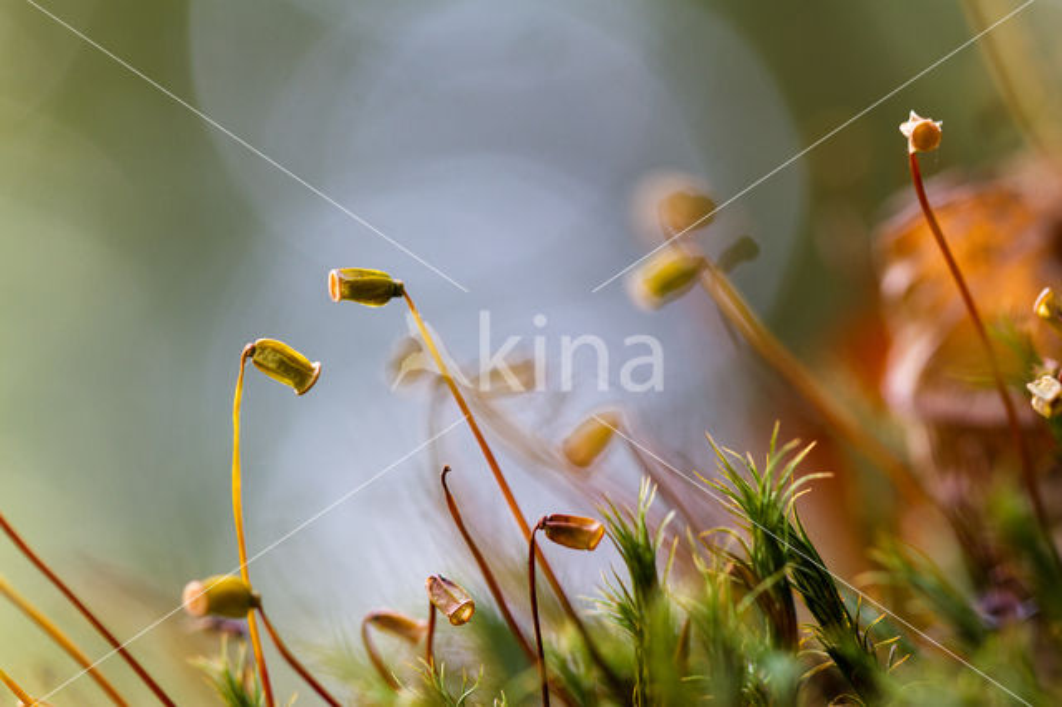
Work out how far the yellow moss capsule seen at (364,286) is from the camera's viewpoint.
0.063 m
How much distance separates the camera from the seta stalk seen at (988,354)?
0.057 m
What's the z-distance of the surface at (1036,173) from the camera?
0.074 m
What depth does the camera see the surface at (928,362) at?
0.070 m
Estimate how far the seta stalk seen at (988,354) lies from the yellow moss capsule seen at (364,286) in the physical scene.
0.033 m
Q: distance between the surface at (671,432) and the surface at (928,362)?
0.016 m
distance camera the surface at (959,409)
0.067 m
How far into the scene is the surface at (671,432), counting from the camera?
0.073 m
